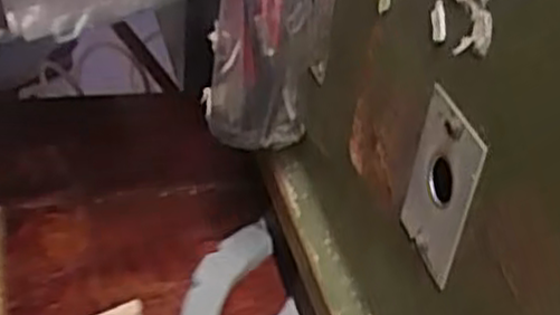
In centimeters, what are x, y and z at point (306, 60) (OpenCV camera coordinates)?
(2.0, -7.1, 62.9)

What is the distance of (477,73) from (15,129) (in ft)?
1.919

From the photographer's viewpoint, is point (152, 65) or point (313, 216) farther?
point (152, 65)

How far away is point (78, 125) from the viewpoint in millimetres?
855

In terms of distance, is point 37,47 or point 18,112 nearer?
point 18,112

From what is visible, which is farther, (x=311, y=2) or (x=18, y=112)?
(x=18, y=112)

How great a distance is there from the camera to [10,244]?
26.74 inches

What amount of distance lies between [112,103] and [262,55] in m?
0.333

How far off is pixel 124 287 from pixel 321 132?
20.2 centimetres

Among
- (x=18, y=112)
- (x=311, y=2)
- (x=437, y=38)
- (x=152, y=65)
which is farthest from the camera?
(x=152, y=65)

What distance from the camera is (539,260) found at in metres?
0.363

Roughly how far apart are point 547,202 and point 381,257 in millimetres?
194

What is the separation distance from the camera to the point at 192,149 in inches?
32.18

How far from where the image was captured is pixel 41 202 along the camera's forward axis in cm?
75.0

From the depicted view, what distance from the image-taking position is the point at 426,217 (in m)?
0.462

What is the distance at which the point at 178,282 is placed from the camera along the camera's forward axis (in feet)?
2.252

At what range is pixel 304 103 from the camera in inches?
25.46

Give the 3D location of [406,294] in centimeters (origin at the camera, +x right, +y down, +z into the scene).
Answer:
(7.6, 8.2, 50.7)

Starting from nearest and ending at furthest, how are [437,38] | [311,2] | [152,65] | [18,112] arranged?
1. [437,38]
2. [311,2]
3. [18,112]
4. [152,65]

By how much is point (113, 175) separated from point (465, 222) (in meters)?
0.457

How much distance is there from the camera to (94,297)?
0.663m

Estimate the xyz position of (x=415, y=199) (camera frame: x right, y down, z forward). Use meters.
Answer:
(0.076, 0.024, 0.474)

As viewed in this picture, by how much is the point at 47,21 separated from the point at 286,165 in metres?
0.215
